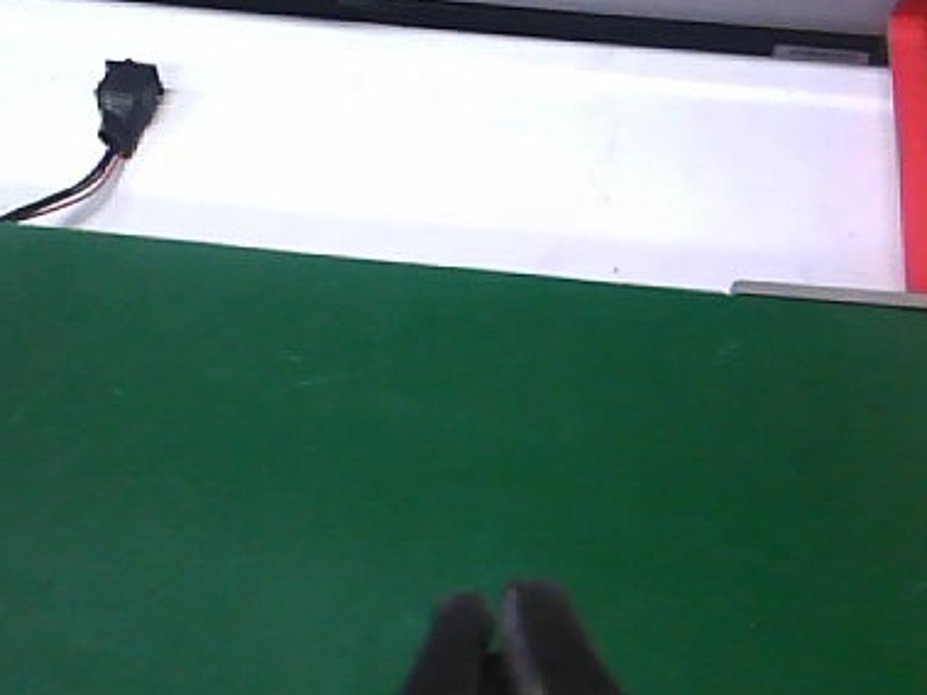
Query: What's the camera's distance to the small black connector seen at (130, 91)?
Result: around 47.1 centimetres
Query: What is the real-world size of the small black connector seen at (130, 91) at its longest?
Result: around 3.6 centimetres
